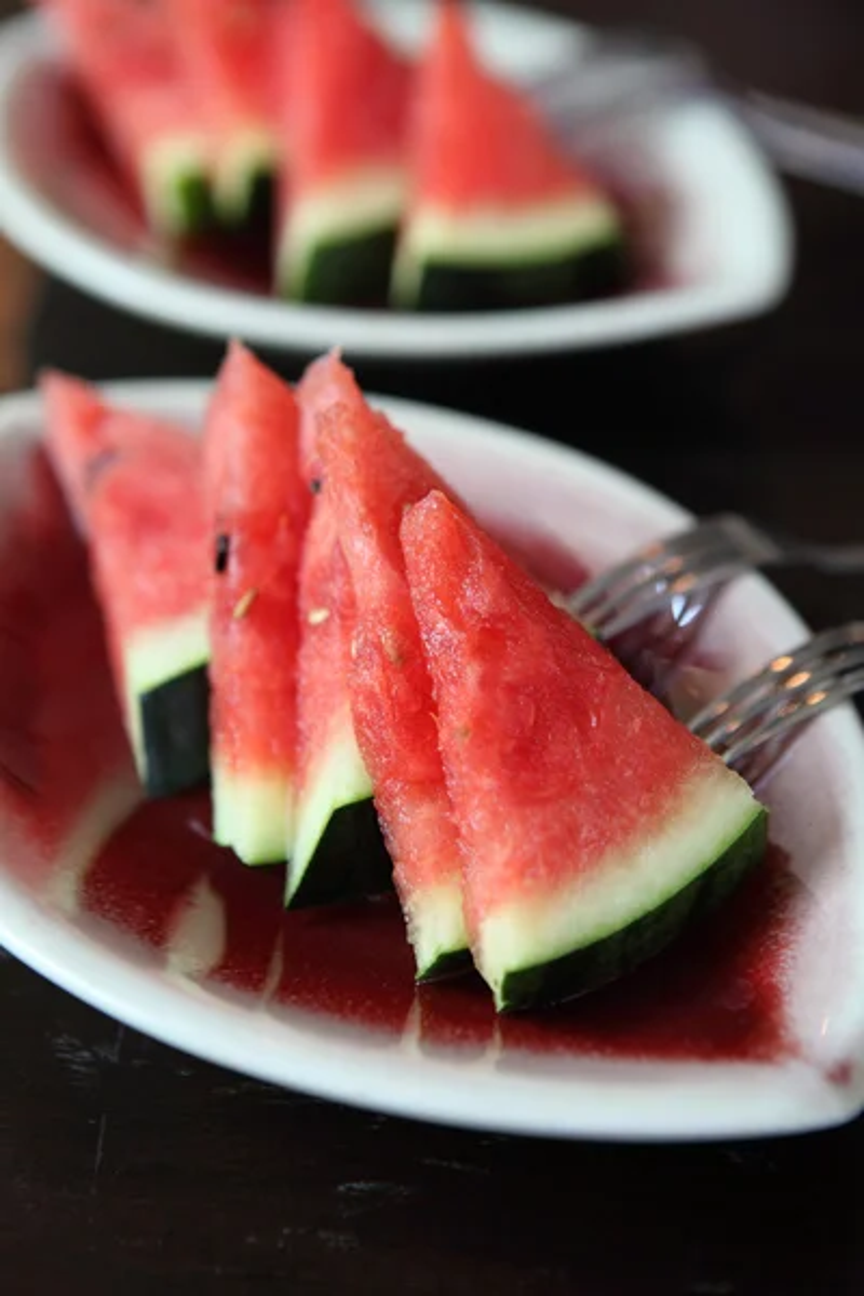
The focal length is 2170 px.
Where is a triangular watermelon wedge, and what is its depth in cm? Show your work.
Location: (396, 679)
Edge pixels: (357, 407), (439, 973)
Size in pixels = √((439 − 357)² + (973 − 407)²) = 572 px
Physical size ≈ 9.9 cm
Depth = focal length × physical size / size in pixels = 2170 × 9.9 / 572 = 37.6 cm
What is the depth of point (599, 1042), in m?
0.360
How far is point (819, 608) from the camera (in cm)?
51.0
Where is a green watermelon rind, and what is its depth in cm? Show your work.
Location: (640, 929)
Edge pixels: (504, 1011), (765, 845)
Size in pixels = √((765 − 504)² + (1011 − 845)²) = 309 px
Physical size ≈ 5.2 cm
Depth = focal length × physical size / size in pixels = 2170 × 5.2 / 309 = 36.5 cm
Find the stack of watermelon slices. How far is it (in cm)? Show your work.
Location: (389, 687)
Edge pixels: (46, 383), (668, 940)
Size in pixels = √((668 − 46)² + (940 − 383)²) = 835 px
Physical size ≈ 14.6 cm
Depth = focal length × physical size / size in pixels = 2170 × 14.6 / 835 = 37.9 cm
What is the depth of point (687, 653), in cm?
43.4
